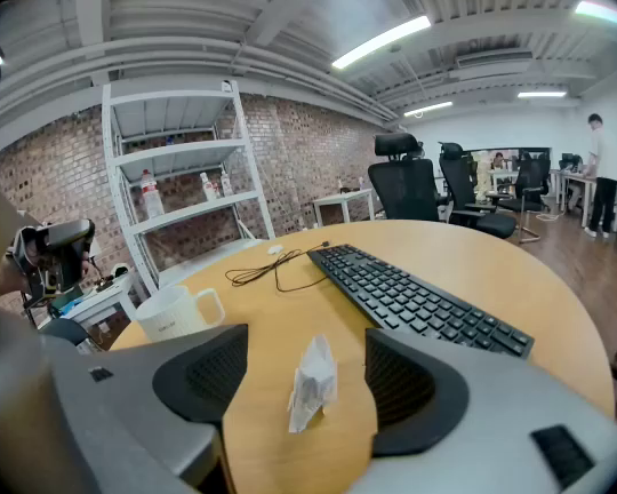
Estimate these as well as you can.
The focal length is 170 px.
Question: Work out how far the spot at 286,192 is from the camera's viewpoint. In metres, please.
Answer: 2.15 meters

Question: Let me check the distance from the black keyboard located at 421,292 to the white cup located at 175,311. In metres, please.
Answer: 0.34 meters

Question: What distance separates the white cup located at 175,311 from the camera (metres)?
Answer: 0.19 meters

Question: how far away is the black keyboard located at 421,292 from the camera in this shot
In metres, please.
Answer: 0.22 meters

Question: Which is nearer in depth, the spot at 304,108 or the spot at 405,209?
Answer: The spot at 405,209

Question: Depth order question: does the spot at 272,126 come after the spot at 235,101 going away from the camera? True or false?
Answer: True

